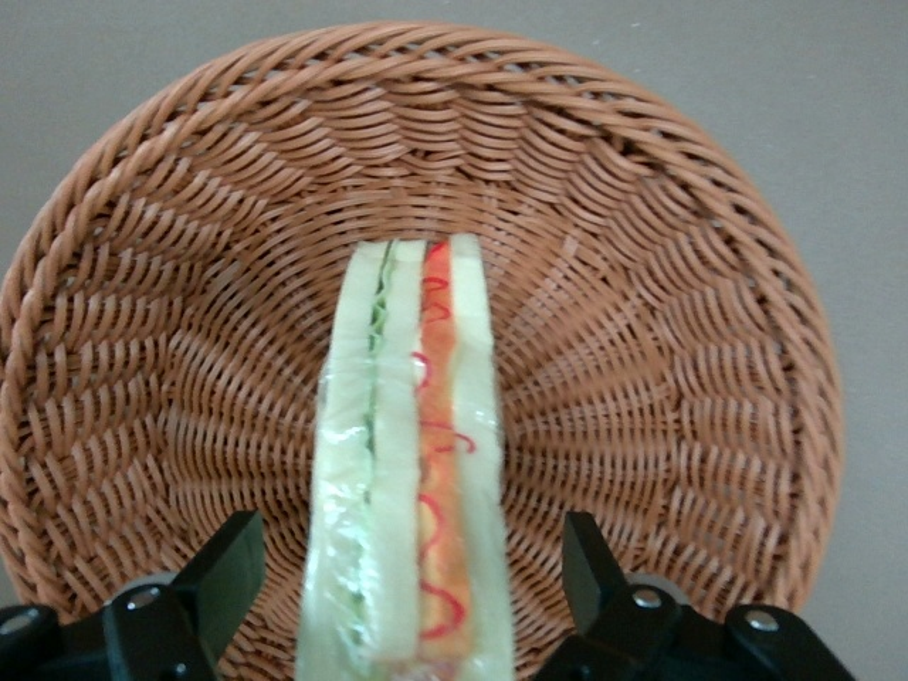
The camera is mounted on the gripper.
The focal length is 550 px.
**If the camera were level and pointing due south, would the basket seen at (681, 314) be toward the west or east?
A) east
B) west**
B

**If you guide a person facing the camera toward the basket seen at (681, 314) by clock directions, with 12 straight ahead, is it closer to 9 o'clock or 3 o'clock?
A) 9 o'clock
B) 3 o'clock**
A

